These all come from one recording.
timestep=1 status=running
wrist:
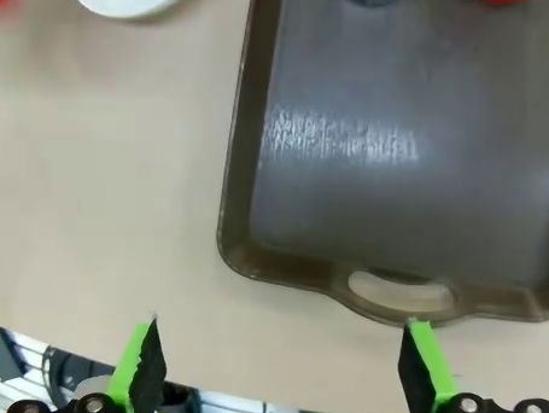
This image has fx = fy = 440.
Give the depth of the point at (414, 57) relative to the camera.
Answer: It's 30.1cm away.
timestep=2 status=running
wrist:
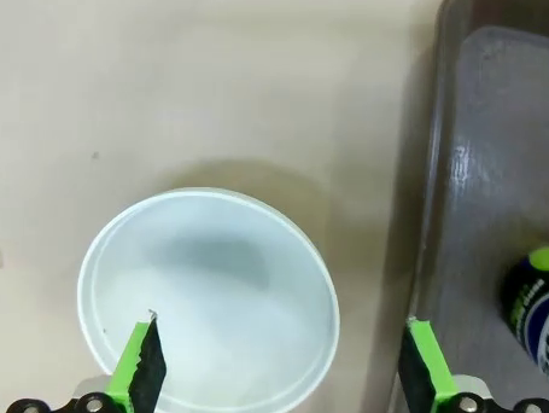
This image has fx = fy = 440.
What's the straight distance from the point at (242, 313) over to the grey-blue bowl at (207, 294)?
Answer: About 2.0cm apart.
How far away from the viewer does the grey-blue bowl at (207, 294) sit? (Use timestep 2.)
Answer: 22.4cm, roughly.
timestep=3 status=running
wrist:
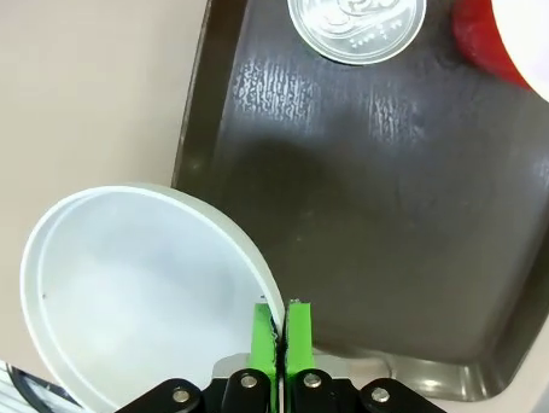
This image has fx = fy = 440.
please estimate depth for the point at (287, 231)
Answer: 30.3cm from the camera.
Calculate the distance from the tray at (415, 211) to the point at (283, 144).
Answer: 10.1cm
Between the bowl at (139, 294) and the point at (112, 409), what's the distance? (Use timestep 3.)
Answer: Somewhere around 5.6cm.
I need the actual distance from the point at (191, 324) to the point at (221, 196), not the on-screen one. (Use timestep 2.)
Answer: Looks like 9.8cm.
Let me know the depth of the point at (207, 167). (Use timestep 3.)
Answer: The camera is 29.2cm from the point at (207, 167).
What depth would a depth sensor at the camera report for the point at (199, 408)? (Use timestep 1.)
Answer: 54.4cm.
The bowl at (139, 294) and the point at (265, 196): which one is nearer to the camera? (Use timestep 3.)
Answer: The bowl at (139, 294), by the look of it.
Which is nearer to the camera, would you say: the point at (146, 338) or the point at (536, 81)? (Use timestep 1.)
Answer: Closer: the point at (146, 338)
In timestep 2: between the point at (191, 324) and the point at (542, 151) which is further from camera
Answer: The point at (191, 324) is the farther one.
